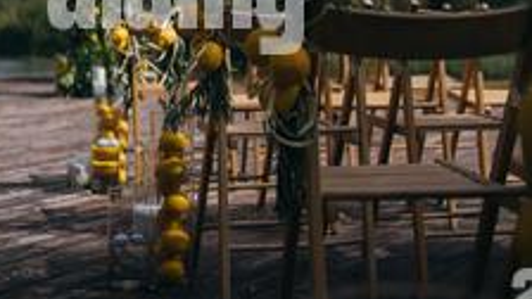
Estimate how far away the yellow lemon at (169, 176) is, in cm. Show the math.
Endpoints: (171, 157), (171, 193)
True span ≈ 10.2 cm
Apparent span = 193 − 157 = 36 px
Focal length ≈ 1230 px
Depth = focal length × true span / apparent span = 1230 × 10.2 / 36 = 348.5 cm
